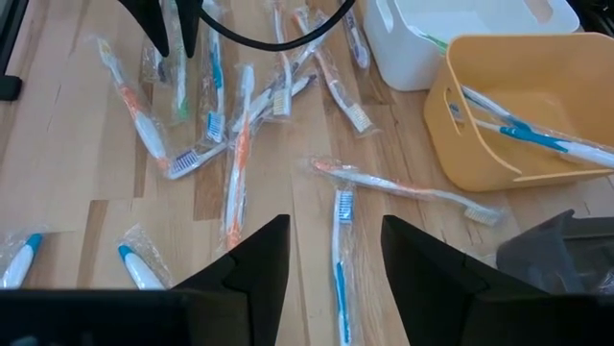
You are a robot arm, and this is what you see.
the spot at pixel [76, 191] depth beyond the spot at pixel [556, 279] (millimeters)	47
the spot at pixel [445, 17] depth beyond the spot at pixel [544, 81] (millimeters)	59
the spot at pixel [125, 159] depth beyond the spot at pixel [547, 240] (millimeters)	54
